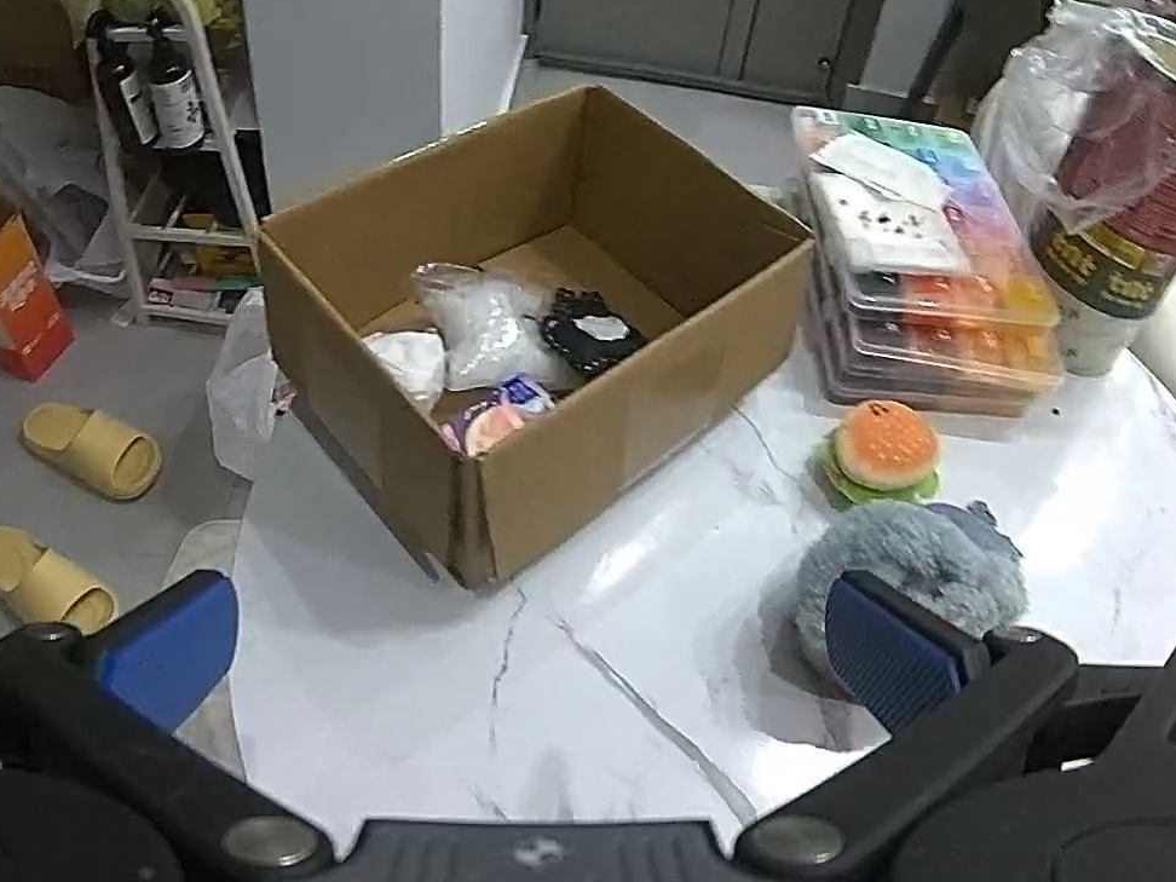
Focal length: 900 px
Along the camera's depth axis, the grey plush toy relative to the cardboard box at (568, 191) is closer.
The photo shows the cardboard box at (568, 191), relative to the grey plush toy, on the left.
In image terms, the vertical direction the small burger plush must move to reach the cardboard box at (568, 191) is up.
Toward the grey plush toy, the cardboard box at (568, 191) must move in the image in this vertical direction: down.
To place the cardboard box at (568, 191) at the small burger plush, the robot would have to move it horizontally to the right in the image.
